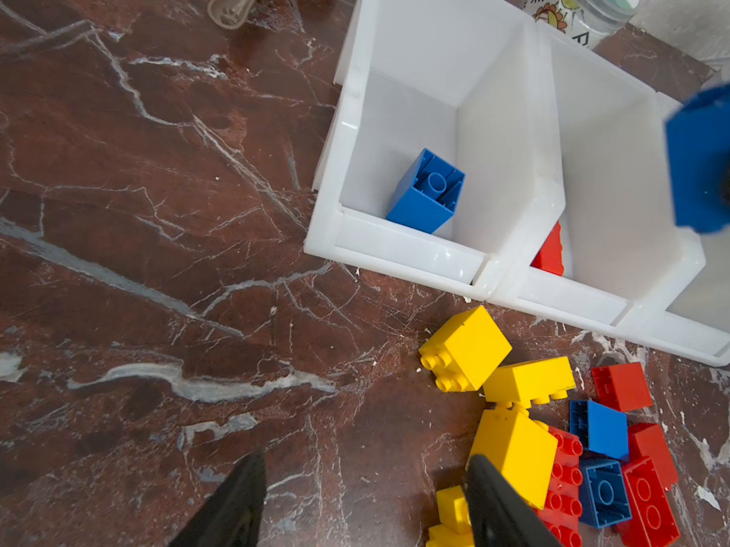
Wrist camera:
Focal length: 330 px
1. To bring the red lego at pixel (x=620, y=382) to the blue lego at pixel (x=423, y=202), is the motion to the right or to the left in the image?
left
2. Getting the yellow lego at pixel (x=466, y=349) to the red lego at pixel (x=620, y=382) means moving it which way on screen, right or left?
right
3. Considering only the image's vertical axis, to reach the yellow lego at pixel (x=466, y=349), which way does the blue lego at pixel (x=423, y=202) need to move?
down
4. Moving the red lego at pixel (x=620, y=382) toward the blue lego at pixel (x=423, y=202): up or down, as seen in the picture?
up
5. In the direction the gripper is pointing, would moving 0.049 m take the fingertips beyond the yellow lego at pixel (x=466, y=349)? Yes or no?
No.
